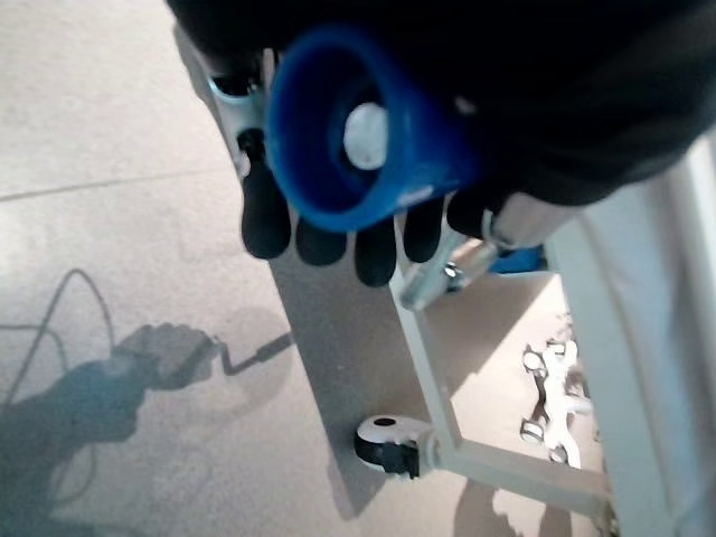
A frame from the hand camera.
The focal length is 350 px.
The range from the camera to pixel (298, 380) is 59.1 centimeters.
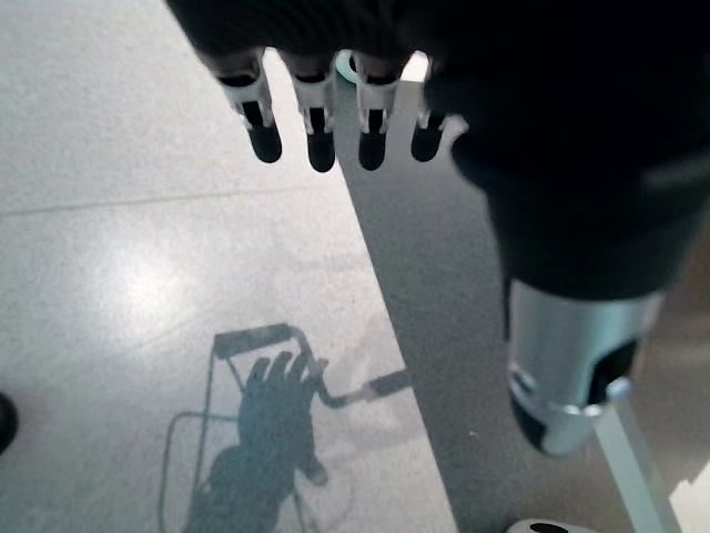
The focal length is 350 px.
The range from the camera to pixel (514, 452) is 49.8 centimeters.
